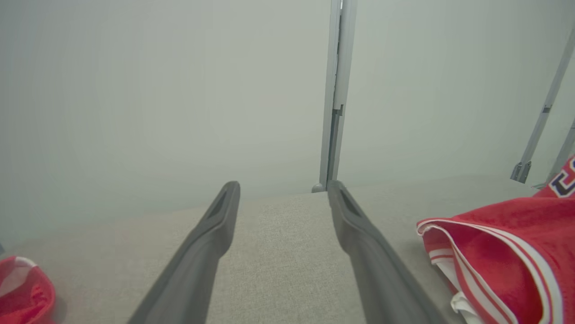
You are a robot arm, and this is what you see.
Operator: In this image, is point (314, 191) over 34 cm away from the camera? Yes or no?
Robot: Yes
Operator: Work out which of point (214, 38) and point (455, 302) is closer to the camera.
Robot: The closer one is point (455, 302).
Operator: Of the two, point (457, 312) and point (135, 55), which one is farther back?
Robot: That would be point (135, 55).
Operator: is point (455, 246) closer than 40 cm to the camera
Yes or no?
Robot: Yes
